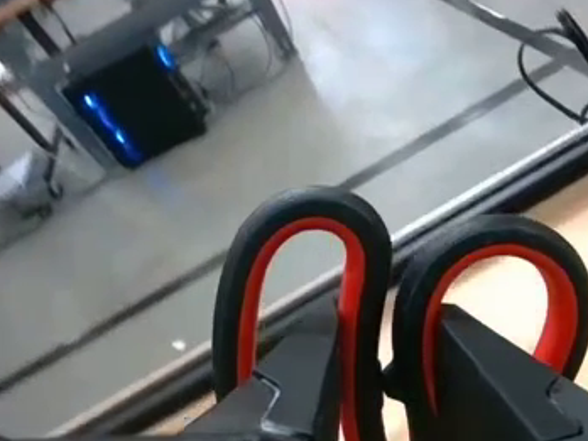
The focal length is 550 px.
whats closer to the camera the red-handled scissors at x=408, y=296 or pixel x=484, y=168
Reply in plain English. Looks like the red-handled scissors at x=408, y=296.
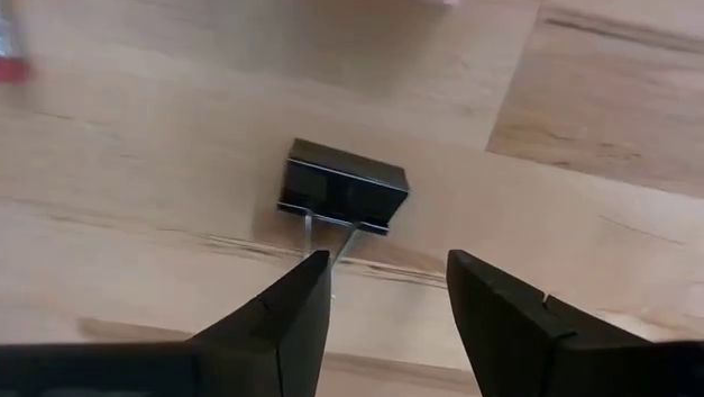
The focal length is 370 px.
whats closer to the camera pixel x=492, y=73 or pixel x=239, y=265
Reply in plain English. Looks like pixel x=492, y=73.
